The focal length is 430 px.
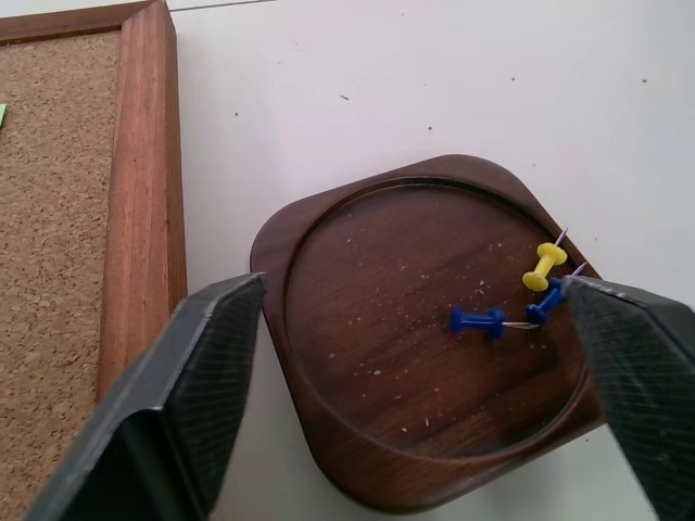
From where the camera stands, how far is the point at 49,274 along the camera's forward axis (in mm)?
123

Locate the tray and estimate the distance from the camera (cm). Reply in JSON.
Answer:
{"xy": [326, 327], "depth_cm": 12.0}

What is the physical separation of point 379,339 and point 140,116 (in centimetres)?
11.9

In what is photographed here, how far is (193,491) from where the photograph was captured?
63 millimetres

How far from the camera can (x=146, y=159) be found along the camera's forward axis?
0.474ft

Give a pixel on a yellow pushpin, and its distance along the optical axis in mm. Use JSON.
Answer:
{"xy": [542, 265], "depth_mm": 128}

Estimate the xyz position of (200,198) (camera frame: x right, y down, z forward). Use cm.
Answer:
(-4.8, -2.1, 14.6)

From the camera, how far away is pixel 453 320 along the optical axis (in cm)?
12.2

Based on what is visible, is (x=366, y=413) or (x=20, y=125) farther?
(x=20, y=125)

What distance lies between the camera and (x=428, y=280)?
0.130 metres

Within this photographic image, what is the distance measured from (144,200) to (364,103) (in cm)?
9.6

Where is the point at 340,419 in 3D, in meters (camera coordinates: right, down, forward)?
(0.000, 0.039, 0.104)

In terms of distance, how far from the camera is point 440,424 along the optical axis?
0.107 meters

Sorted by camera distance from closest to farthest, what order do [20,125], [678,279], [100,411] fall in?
[100,411], [678,279], [20,125]

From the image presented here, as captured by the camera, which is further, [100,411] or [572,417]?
[572,417]

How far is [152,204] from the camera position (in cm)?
13.3

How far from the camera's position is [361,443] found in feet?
0.333

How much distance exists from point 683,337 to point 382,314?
71mm

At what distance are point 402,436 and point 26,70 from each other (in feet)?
0.661

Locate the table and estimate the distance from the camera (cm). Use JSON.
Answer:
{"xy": [358, 97], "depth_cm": 18.1}
